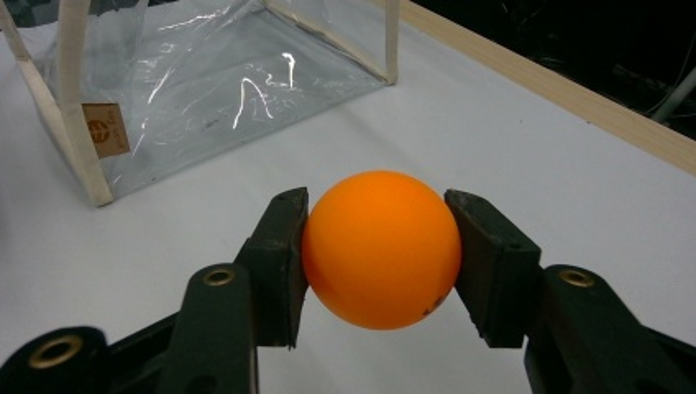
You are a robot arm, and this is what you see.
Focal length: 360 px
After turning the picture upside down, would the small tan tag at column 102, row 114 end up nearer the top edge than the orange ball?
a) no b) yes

a)

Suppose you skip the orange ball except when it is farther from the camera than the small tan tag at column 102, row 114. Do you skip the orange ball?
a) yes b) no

a)

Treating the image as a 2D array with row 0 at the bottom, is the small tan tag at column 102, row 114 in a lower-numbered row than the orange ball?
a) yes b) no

b)

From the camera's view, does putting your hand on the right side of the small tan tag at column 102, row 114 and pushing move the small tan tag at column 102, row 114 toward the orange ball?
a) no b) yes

a)

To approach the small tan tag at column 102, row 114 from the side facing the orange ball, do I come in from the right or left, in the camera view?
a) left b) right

b)

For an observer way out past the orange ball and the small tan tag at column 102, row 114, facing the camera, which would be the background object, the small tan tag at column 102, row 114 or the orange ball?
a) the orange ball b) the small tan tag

a)

